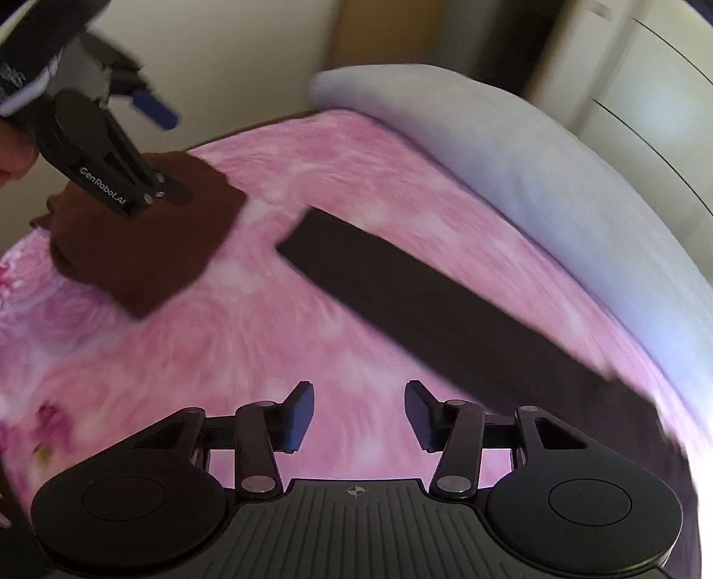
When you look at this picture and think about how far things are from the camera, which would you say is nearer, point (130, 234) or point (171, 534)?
point (171, 534)

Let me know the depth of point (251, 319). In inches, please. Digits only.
11.9

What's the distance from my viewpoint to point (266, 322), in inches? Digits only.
12.1

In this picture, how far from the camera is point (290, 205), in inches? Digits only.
15.9

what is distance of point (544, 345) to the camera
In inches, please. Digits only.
15.5

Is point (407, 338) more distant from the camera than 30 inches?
nope

